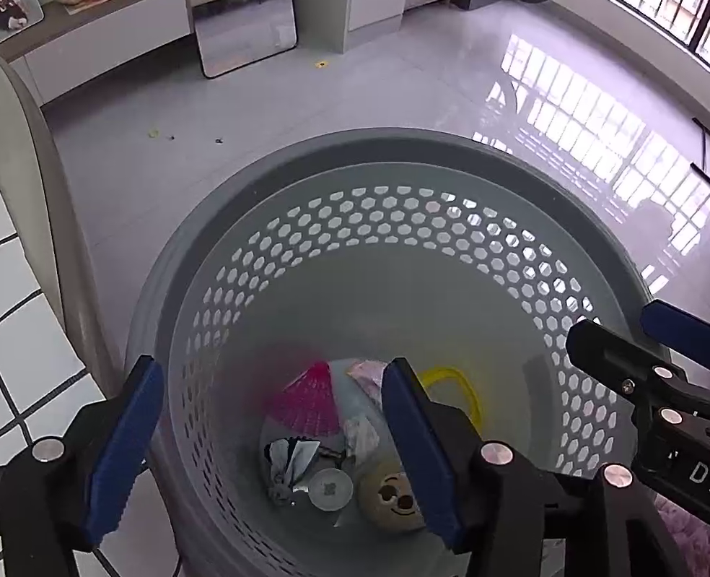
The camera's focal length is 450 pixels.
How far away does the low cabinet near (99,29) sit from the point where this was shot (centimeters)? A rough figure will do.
93

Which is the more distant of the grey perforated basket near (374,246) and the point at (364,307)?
point at (364,307)

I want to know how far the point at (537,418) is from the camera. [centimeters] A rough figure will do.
29

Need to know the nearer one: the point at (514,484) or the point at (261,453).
point at (514,484)

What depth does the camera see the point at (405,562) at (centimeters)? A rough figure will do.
32

